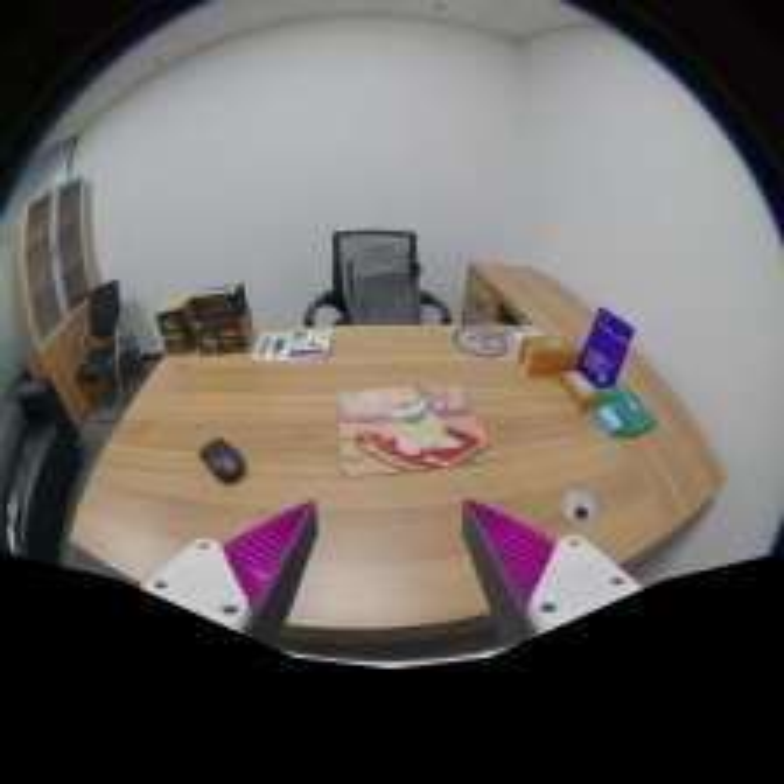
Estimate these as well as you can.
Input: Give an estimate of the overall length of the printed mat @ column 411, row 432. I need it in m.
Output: 0.27
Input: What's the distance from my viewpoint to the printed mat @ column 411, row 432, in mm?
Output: 543
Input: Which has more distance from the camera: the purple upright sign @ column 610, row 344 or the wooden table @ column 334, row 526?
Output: purple upright sign
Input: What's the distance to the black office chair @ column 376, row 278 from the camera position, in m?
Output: 1.32
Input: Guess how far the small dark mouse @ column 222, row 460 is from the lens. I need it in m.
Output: 0.43
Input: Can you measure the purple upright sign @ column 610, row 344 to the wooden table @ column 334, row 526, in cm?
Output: 74
